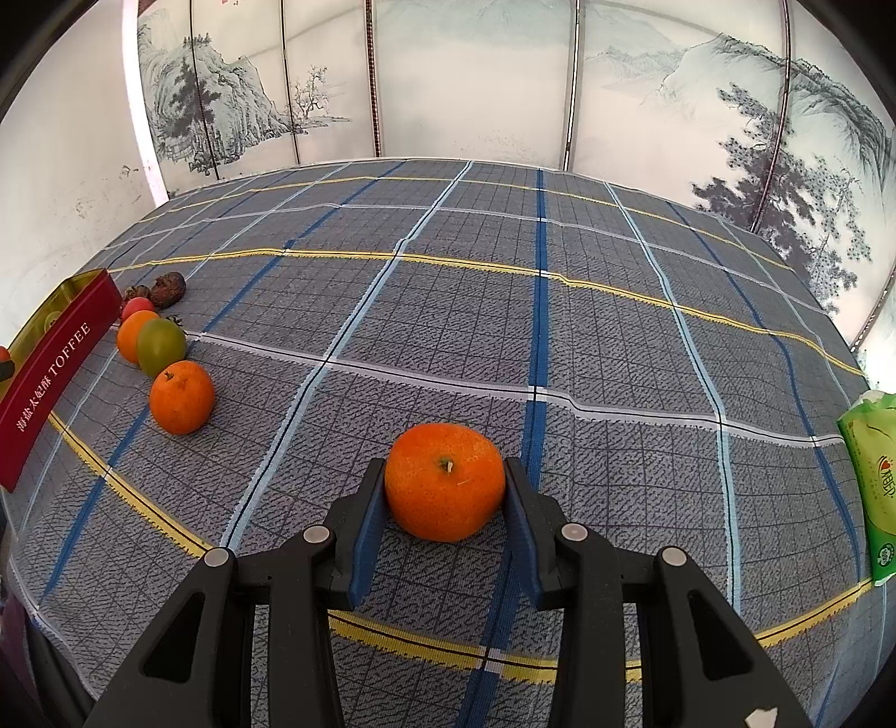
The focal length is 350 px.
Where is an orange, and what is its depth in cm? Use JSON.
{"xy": [446, 482], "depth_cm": 9.3}
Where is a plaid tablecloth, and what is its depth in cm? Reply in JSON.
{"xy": [560, 280], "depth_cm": 21.6}
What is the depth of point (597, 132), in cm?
57.9
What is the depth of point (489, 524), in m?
0.113
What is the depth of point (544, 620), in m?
0.089
